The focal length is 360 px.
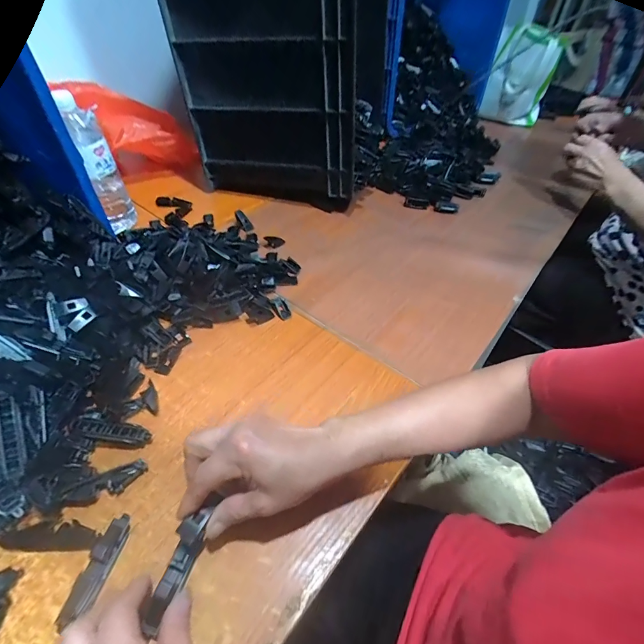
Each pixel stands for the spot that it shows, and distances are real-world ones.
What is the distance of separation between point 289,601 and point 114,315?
1.219ft

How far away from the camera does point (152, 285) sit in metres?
0.50

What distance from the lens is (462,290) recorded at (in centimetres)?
58.3

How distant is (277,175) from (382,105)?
0.42 meters

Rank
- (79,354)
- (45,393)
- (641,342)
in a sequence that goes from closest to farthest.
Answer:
1. (641,342)
2. (45,393)
3. (79,354)

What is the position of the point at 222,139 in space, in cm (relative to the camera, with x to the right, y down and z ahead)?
(-19.5, -35.7, 71.1)

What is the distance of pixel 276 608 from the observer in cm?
29.5

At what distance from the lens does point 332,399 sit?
1.406 ft

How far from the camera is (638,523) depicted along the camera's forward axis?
8.50 inches

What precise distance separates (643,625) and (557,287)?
0.81m

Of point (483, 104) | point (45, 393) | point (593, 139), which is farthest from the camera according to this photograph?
point (483, 104)

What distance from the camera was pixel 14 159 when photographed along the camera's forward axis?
18.33 inches

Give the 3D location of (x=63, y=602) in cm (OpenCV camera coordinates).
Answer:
(-20.8, 22.5, 29.2)

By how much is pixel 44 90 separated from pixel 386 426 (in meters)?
0.52

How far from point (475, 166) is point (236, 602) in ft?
3.22

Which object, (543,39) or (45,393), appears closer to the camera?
(45,393)

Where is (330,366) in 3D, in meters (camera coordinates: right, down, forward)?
(0.011, 0.057, 0.461)

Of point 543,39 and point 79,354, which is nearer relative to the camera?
point 79,354

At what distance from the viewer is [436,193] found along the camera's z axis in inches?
30.61

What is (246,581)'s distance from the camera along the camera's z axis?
12.03 inches

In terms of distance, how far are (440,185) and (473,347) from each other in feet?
1.46

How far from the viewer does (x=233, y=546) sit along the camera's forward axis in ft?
1.05

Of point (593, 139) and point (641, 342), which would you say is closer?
point (641, 342)
